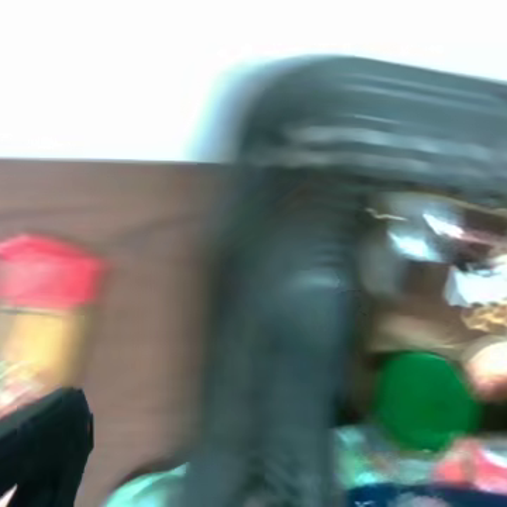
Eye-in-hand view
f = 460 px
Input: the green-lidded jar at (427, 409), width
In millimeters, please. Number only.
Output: 72
